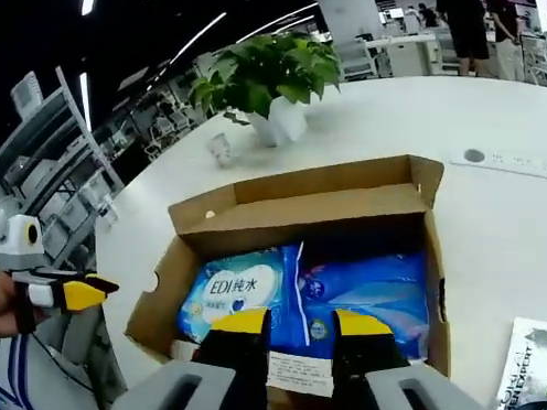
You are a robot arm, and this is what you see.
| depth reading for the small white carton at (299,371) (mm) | 130 |
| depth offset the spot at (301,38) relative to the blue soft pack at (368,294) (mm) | 288 |
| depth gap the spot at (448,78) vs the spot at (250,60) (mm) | 158 |
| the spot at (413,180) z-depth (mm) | 259 |
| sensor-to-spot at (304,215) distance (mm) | 234 |
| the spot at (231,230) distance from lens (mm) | 253 |
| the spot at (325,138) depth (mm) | 537 |
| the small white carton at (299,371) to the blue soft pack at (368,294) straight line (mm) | 78 |
